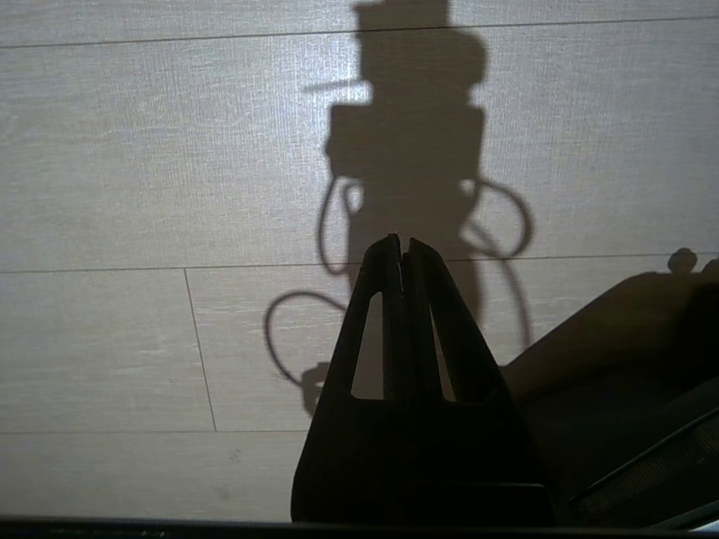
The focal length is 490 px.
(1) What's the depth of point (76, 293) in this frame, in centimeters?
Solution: Estimated at 48.2 centimeters.
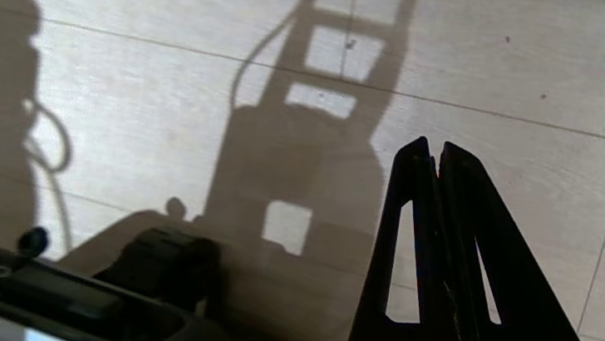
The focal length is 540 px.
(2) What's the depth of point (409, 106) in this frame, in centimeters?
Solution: Estimated at 52.9 centimeters.
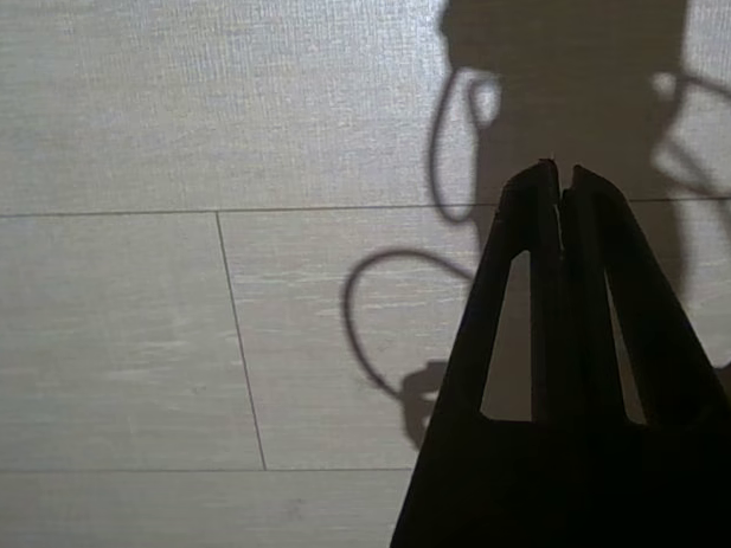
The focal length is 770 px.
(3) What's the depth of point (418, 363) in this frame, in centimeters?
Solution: Estimated at 51.7 centimeters.
